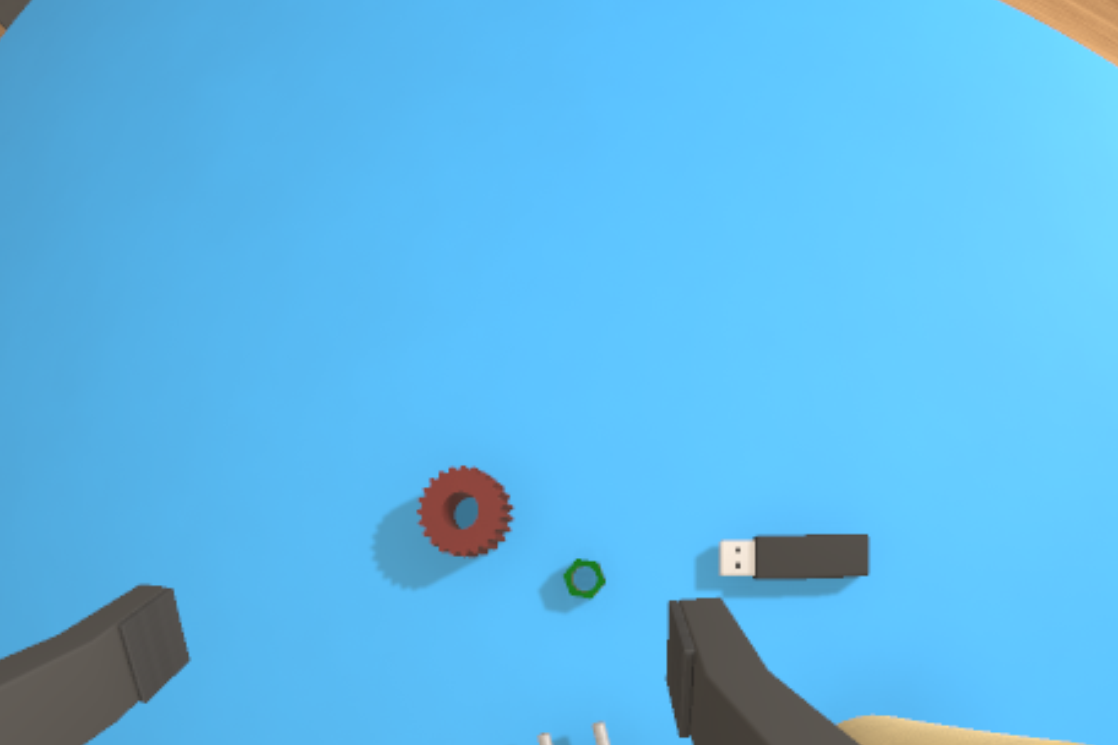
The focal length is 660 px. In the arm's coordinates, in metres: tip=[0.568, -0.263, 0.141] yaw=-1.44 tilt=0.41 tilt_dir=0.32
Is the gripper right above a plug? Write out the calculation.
Plug: pixel (795, 557)
Spot straight below the gripper: (505, 614)
Error right in the image ≈ 0.102 m
Error up in the image ≈ 0.016 m
Image right, in the arm's axes = (cos(yaw), sin(yaw)) = (cos(-1.44), sin(-1.44)) = (0.130, -0.991)
Image up, in the arm's axes = (-sin(yaw), cos(yaw)) = (0.991, 0.130)
Move = error right × image right + error up × image up = 0.102 × (0.130, -0.991) + 0.016 × (0.991, 0.130) = (0.029, -0.099) m
Goal = tip + move = (0.568, -0.263) + (0.029, -0.099) = (0.597, -0.362) m
Distance to move = √(0.029² + (-0.099)²) = 0.103 m
Lined up (within 0.02 m)? 0.103 ≥ 0.02, so no
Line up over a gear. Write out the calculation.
Gear: pixel (447, 506)
Spot straight below the gripper: (505, 614)
Error right in the image ≈ -0.017 m
Error up in the image ≈ 0.038 m
Image right, in the arm's axes = (cos(yaw), sin(yaw)) = (cos(-1.44), sin(-1.44)) = (0.130, -0.991)
Image up, in the arm's axes = (-sin(yaw), cos(yaw)) = (0.991, 0.130)
Move = error right × image right + error up × image up = -0.017 × (0.130, -0.991) + 0.038 × (0.991, 0.130) = (0.035, 0.022) m
Goal = tip + move = (0.568, -0.263) + (0.035, 0.022) = (0.603, -0.241) m
Distance to move = √(0.035² + 0.022²) = 0.041 m
Lined up to begin with (within 0.02 m)? 0.041 ≥ 0.02, so no
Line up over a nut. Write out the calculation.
Nut: pixel (572, 572)
Spot straight below the gripper: (505, 614)
Error right in the image ≈ 0.025 m
Error up in the image ≈ 0.015 m
Image right, in the arm's axes = (cos(yaw), sin(yaw)) = (cos(-1.44), sin(-1.44)) = (0.130, -0.991)
Image up, in the arm's axes = (-sin(yaw), cos(yaw)) = (0.991, 0.130)
Move = error right × image right + error up × image up = 0.025 × (0.130, -0.991) + 0.015 × (0.991, 0.130) = (0.018, -0.023) m
Goal = tip + move = (0.568, -0.263) + (0.018, -0.023) = (0.586, -0.286) m
Distance to move = √(0.018² + (-0.023)²) = 0.029 m
Lined up to begin with (within 0.02 m)? 0.029 ≥ 0.02, so no
